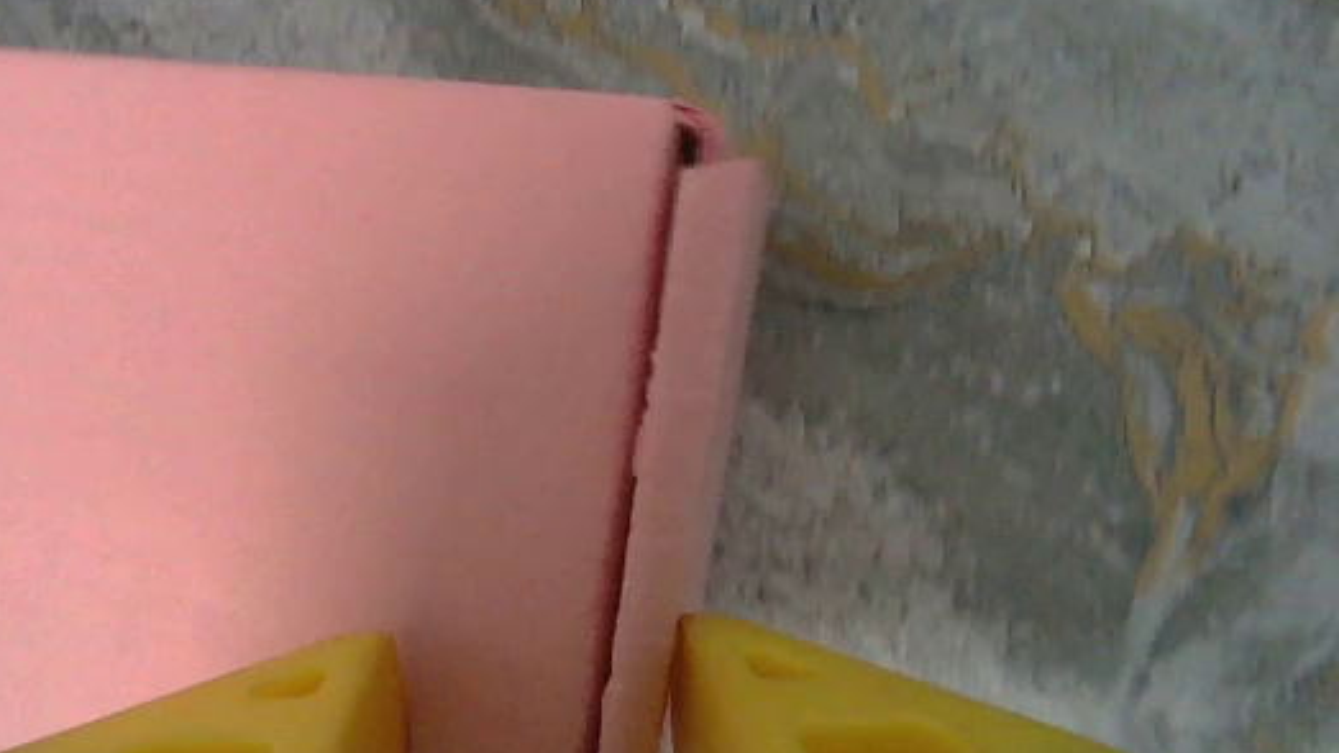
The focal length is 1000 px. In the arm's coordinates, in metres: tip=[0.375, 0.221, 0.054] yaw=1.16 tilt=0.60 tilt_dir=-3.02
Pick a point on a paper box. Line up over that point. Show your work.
Paper box: at (129, 380)
Where the gripper would land: (534, 671)
Offset right in the picture: about -0.043 m
Offset up in the picture: about 0.028 m
Picture right, in the arm's axes = (cos(yaw), sin(yaw)) = (cos(1.16), sin(1.16)) = (0.399, 0.917)
Picture up, in the arm's axes = (-sin(yaw), cos(yaw)) = (-0.917, 0.399)
Move = offset right * picture right + offset up * picture up = -0.043 * (0.399, 0.917) + 0.028 * (-0.917, 0.399) = (-0.043, -0.028) m
Target = tip + move = (0.375, 0.221) + (-0.043, -0.028) = (0.332, 0.193) m
Length of the move = sqrt((-0.043)^2 + (-0.028)^2) = 0.051 m
Lined up to begin with (within 0.02 m)? 0.051 >= 0.02, so no
